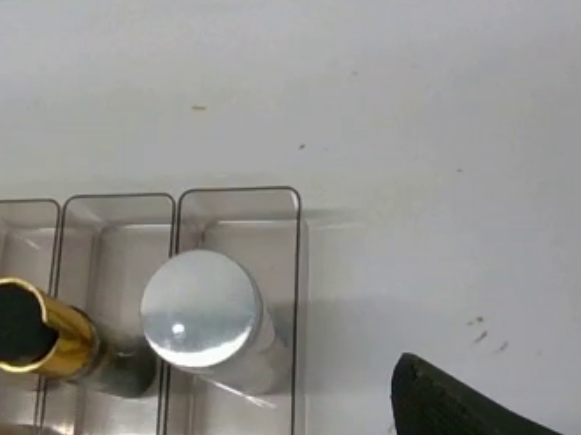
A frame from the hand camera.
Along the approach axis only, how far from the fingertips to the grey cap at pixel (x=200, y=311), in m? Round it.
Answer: 0.12 m
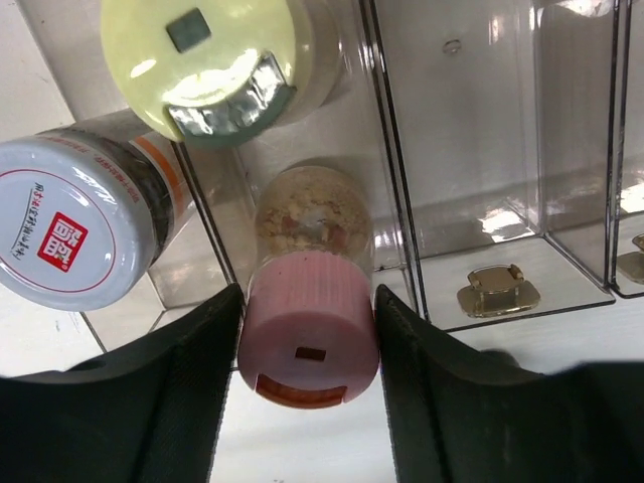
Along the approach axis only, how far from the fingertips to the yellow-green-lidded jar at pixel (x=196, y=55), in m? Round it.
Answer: 0.01 m
